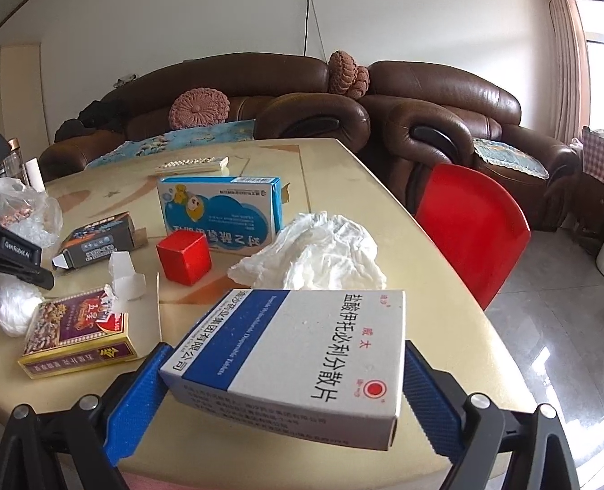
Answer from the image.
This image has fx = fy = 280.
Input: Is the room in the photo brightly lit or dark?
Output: Brightly lit
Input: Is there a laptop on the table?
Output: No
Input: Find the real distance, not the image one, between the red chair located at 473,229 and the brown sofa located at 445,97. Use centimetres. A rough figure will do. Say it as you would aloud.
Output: One hundred sixty-five centimetres
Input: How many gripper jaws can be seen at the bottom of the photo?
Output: Two
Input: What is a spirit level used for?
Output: It is used to check whether a surface is level or upright.
